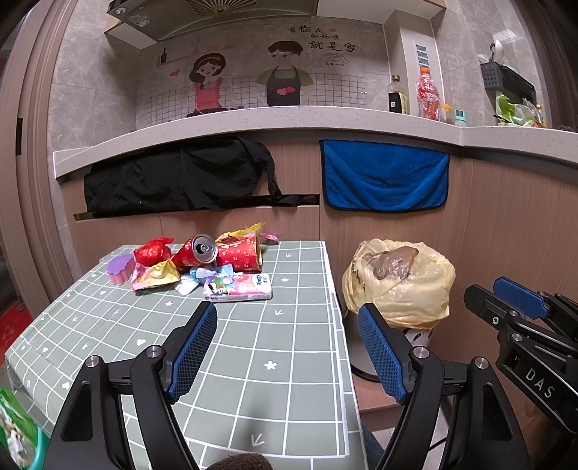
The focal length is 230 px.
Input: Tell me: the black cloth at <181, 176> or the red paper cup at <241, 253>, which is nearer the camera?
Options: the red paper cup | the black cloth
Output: the red paper cup
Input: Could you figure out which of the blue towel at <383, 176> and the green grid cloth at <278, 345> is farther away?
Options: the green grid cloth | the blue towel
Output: the blue towel
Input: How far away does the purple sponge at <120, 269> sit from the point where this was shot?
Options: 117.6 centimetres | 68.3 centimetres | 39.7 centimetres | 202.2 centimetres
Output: 39.7 centimetres
